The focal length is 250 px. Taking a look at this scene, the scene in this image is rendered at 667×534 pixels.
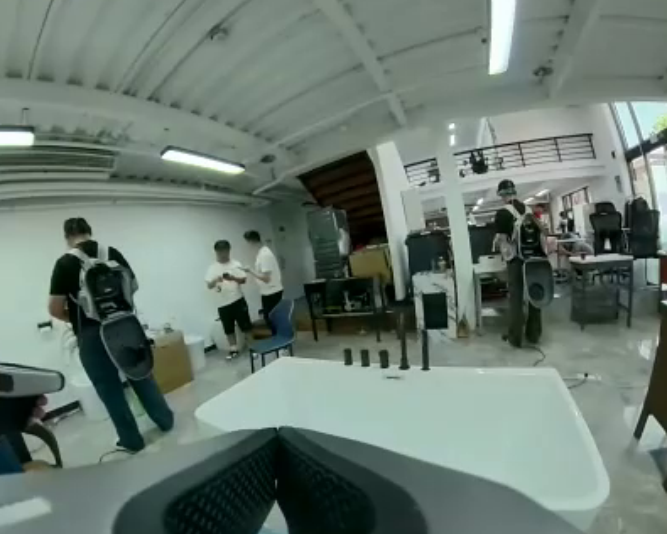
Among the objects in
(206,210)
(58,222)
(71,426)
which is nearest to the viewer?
(71,426)

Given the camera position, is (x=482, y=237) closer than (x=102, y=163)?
No

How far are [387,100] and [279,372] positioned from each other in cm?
283.0

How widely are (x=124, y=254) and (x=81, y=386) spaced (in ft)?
5.97

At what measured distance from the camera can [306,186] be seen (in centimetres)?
462.9

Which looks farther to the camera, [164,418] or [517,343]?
[517,343]

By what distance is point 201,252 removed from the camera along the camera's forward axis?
3.91 metres

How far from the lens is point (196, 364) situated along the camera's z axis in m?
2.86

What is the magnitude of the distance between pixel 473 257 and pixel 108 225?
4.74 meters

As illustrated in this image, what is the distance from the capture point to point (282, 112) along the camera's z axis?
2668 mm

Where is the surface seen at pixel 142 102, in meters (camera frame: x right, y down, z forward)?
(-1.543, -1.510, 1.678)

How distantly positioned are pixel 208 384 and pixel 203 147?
2898mm

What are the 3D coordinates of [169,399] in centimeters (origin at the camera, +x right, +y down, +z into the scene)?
(-166.3, 135.5, 205.9)

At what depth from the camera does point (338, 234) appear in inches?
160.75

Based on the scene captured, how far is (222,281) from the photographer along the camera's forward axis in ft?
9.72

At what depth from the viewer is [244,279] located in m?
3.13

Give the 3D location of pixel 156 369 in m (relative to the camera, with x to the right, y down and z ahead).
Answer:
(-1.884, 1.073, 2.176)

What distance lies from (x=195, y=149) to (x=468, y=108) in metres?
3.38

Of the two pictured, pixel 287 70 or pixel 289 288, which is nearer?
pixel 287 70

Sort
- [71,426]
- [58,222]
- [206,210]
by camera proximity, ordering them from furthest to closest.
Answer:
[206,210] → [58,222] → [71,426]

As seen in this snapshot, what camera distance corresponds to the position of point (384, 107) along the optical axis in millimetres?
3002

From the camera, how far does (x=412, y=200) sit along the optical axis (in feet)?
16.18

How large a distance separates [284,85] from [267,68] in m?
0.31
